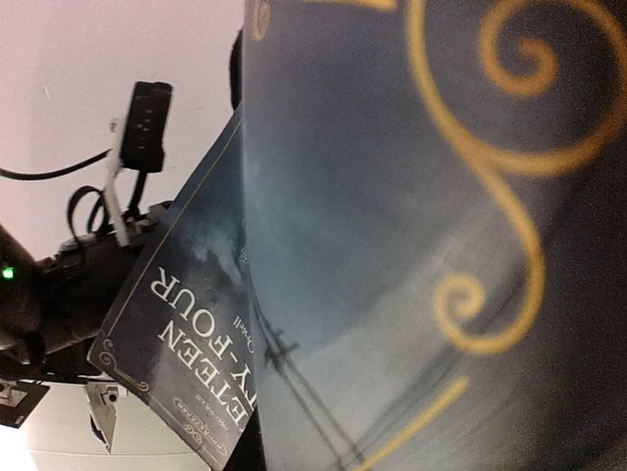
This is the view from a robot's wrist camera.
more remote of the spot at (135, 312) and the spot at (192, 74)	The spot at (192, 74)
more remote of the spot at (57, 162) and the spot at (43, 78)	The spot at (57, 162)
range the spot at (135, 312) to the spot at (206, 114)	515 millimetres
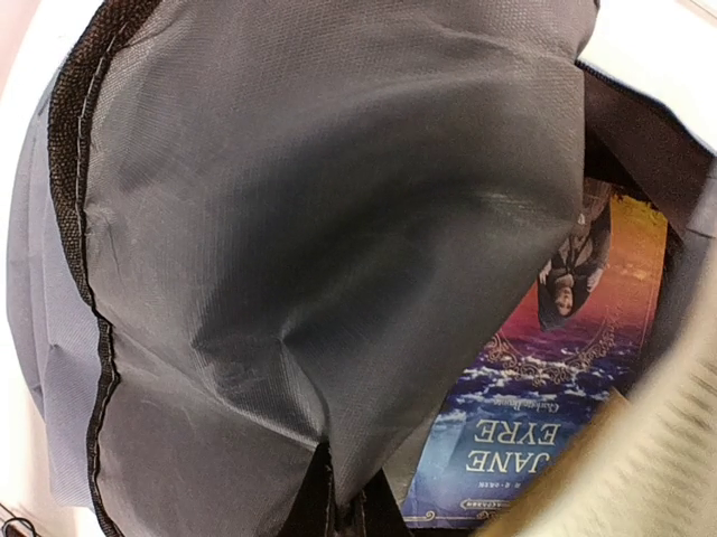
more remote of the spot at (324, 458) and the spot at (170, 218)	The spot at (170, 218)
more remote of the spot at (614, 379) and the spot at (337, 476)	The spot at (614, 379)
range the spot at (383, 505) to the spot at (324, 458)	22 millimetres
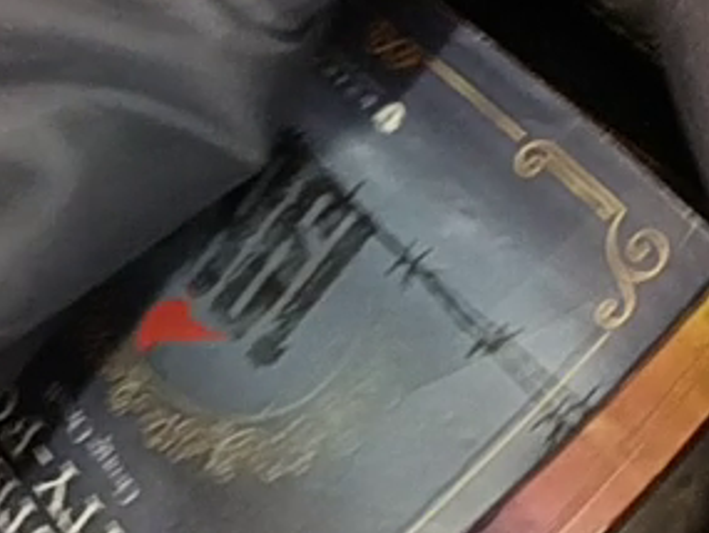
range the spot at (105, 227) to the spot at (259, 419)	52 millimetres
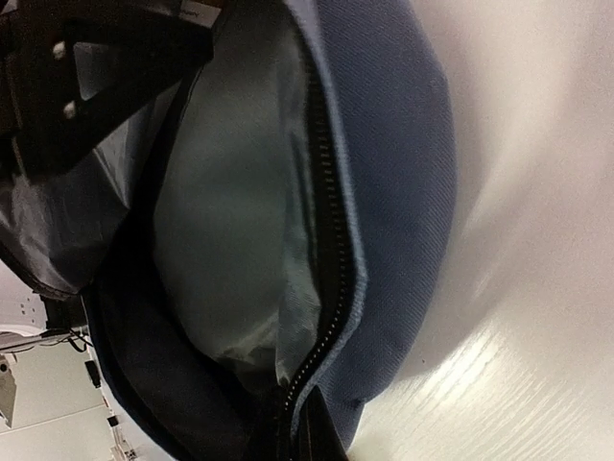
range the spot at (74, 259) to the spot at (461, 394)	250 millimetres
